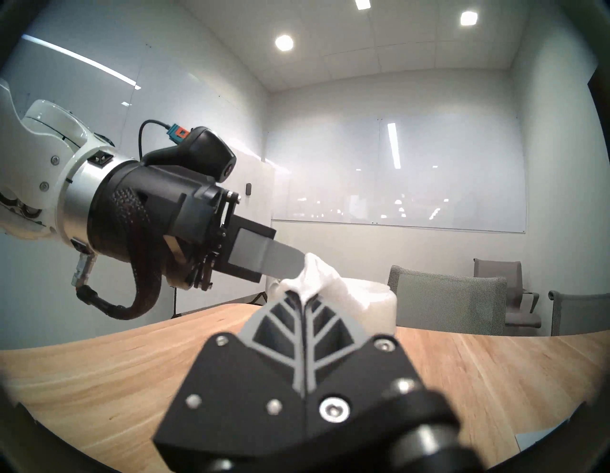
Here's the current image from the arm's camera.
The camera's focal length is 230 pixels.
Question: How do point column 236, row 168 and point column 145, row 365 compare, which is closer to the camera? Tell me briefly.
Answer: That would be point column 145, row 365.

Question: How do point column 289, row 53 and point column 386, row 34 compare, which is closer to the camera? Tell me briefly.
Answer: That would be point column 386, row 34.

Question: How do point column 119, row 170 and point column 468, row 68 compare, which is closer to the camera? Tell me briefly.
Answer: That would be point column 119, row 170.

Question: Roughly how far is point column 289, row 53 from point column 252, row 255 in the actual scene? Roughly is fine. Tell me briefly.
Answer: Around 3.0 m.

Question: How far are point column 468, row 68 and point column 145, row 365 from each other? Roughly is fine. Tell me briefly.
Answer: Roughly 3.5 m.

